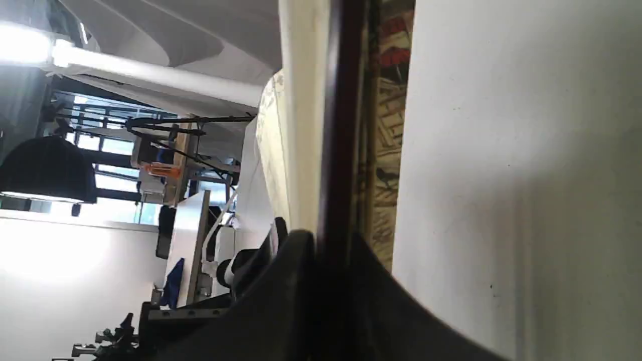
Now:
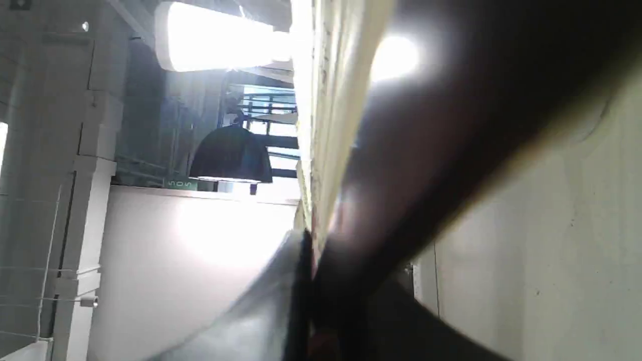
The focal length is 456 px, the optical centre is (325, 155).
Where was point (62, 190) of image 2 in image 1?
out of view
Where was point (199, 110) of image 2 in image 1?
[13, 116]
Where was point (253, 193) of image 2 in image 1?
[75, 215]
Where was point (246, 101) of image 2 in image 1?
[76, 112]
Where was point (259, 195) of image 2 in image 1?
[81, 216]
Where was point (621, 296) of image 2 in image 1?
hidden
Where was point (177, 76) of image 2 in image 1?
out of view
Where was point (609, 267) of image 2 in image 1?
hidden
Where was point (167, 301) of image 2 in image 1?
out of view
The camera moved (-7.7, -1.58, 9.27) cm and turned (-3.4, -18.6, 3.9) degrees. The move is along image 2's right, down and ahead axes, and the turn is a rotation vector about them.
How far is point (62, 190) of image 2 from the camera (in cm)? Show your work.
Match in image 1: out of view, so can't triangulate
Depth: about 410.2 cm
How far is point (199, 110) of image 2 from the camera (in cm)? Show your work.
Match in image 1: (13, 116)
Lens distortion: small
Without the rotation = (13, 116) rotated by (3.4, 18.6, -3.9) degrees = (193, 110)
Parallax in x = 193 - 199 = -6 px, too small to triangulate
Depth: about 577.0 cm
